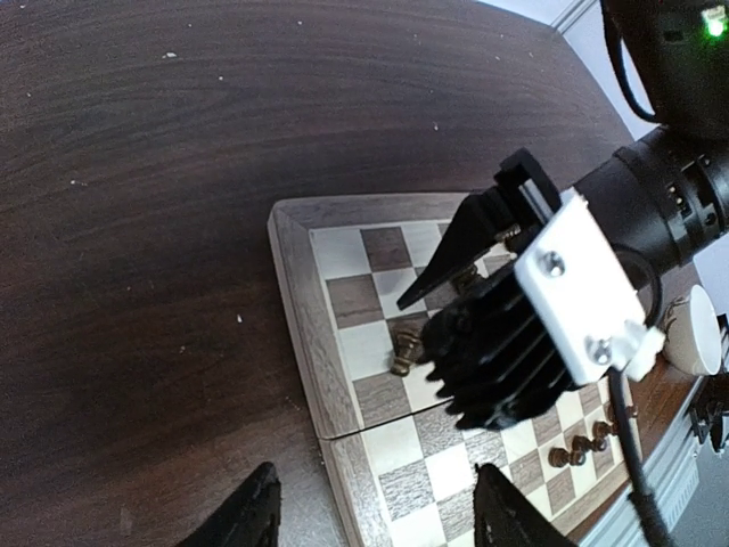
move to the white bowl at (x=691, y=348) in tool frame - Right 363 mm / down 118 mm / forward 217 mm
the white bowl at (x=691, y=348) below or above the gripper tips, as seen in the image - Above
